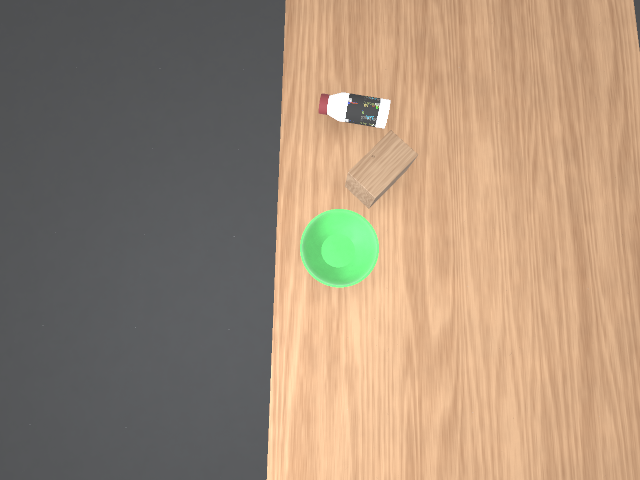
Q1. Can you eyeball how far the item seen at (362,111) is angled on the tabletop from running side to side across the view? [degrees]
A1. 10

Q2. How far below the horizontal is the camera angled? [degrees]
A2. 82

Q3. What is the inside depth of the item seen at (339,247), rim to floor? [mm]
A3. 44

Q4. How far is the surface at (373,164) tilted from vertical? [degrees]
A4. 90

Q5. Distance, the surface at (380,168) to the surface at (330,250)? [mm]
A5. 143

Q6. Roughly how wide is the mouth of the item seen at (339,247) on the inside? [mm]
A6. 106

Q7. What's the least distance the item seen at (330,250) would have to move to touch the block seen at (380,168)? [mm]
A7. 27

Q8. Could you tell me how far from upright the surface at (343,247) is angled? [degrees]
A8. 90

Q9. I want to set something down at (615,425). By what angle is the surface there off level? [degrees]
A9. 0

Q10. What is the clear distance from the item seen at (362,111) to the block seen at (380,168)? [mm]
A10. 27

